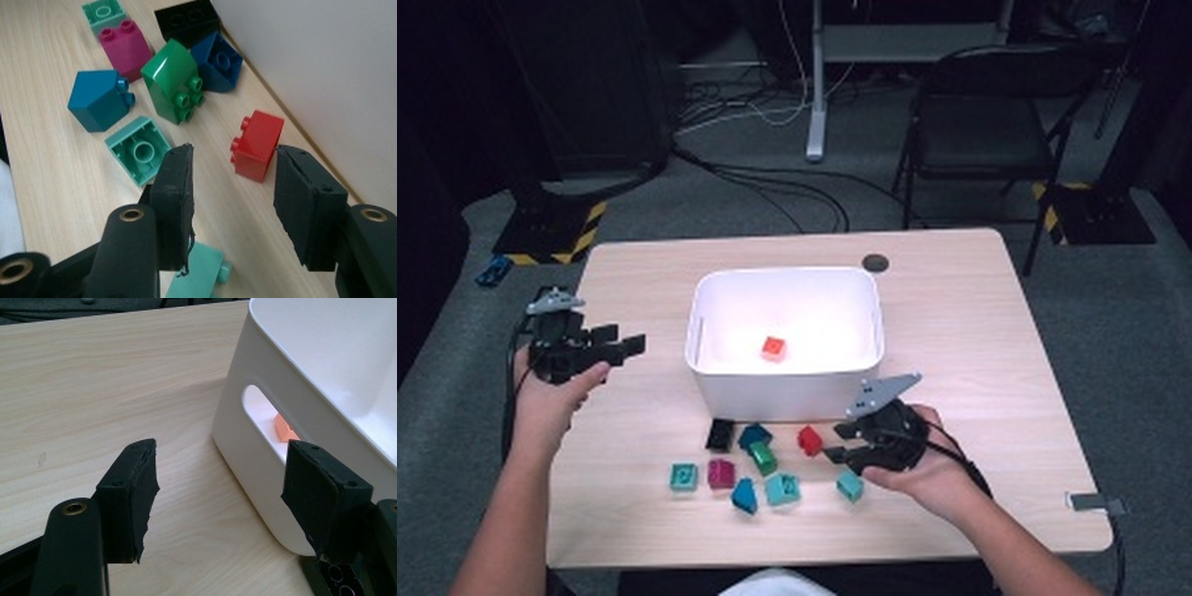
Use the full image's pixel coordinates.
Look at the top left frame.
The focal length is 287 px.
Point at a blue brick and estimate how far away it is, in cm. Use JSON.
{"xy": [217, 63], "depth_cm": 20.7}
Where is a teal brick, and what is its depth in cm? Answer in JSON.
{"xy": [126, 160], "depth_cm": 18.1}
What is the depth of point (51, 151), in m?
0.206
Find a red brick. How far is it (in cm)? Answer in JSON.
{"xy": [256, 145], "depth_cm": 16.2}
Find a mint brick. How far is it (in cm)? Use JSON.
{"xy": [195, 285], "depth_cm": 13.0}
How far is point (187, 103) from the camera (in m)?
0.193
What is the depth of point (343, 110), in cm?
14.8
